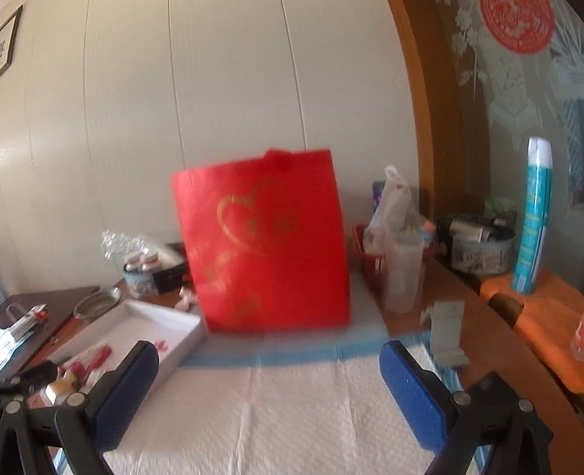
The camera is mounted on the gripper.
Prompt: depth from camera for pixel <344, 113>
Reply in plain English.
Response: Relative to the camera, pixel <344, 113> sits at a depth of 76.5 cm.

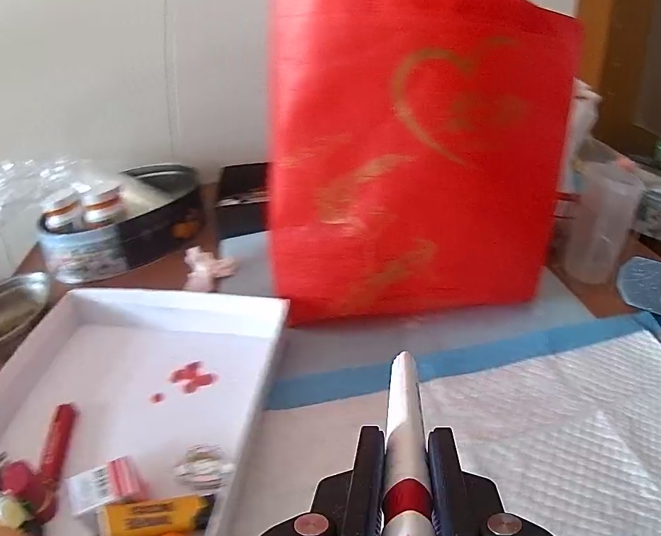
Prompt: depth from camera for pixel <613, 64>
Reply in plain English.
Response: Relative to the camera, pixel <613, 64> sits at a depth of 67.6 cm.

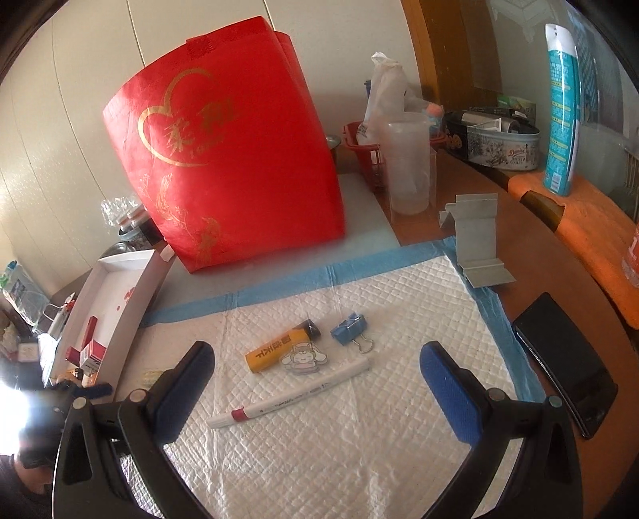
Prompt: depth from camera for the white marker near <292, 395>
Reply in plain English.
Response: Relative to the camera, the white marker near <292, 395> sits at a depth of 19.3 cm.

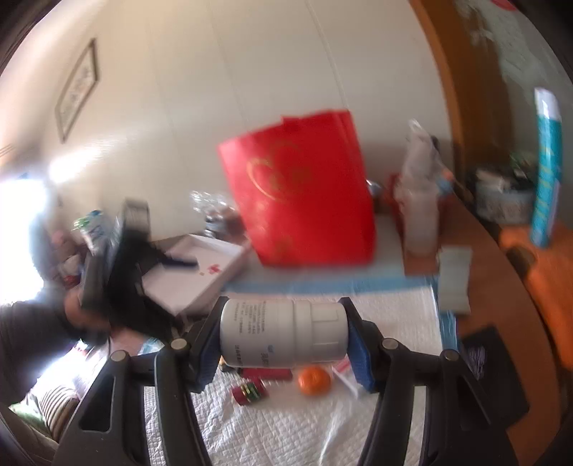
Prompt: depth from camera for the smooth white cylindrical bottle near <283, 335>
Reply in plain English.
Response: Relative to the camera, the smooth white cylindrical bottle near <283, 335> sits at a depth of 8.8 cm.

